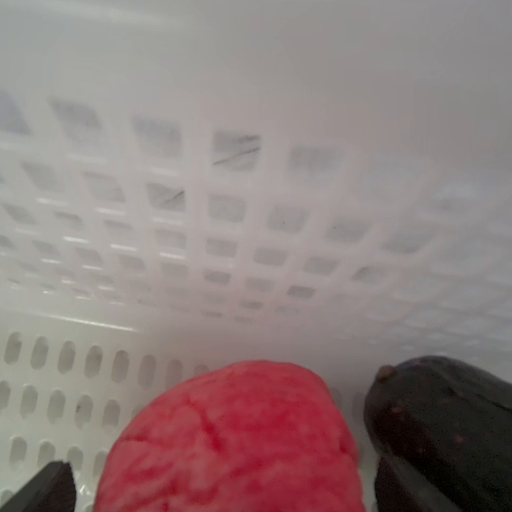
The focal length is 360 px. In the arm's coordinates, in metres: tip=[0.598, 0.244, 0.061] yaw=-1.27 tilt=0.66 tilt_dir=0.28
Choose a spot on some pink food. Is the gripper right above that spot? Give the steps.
Pink food: pixel (231, 478)
Spot straight below the gripper: (218, 476)
Offset right in the image ≈ 0.002 m
Offset up in the image ≈ 0.011 m
Image right, in the arm's axes = (cos(yaw), sin(yaw)) = (cos(-1.27), sin(-1.27)) = (0.296, -0.955)
Image up, in the arm's axes = (-sin(yaw), cos(yaw)) = (0.955, 0.296)
Move = offset right × image right + offset up × image up = 0.002 × (0.296, -0.955) + 0.011 × (0.955, 0.296) = (0.011, 0.001) m
Target = tip + move = (0.598, 0.244) + (0.011, 0.001) = (0.609, 0.245) m
Length of the move = √(0.011² + 0.001²) = 0.011 m
Lined up (within 0.02 m)? 0.011 < 0.02, so yes
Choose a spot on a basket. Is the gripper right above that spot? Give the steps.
Basket: pixel (105, 230)
Spot straight below the gripper: (218, 476)
Offset right in the image ≈ -0.023 m
Offset up in the image ≈ 0.053 m
Image right, in the arm's axes = (cos(yaw), sin(yaw)) = (cos(-1.27), sin(-1.27)) = (0.296, -0.955)
Image up, in the arm's axes = (-sin(yaw), cos(yaw)) = (0.955, 0.296)
Move = offset right × image right + offset up × image up = -0.023 × (0.296, -0.955) + 0.053 × (0.955, 0.296) = (0.044, 0.038) m
Target = tip + move = (0.598, 0.244) + (0.044, 0.038) = (0.642, 0.282) m
Length of the move = √(0.044² + 0.038²) = 0.058 m
Lined up (within 0.02 m)? 0.058 ≥ 0.02, so no
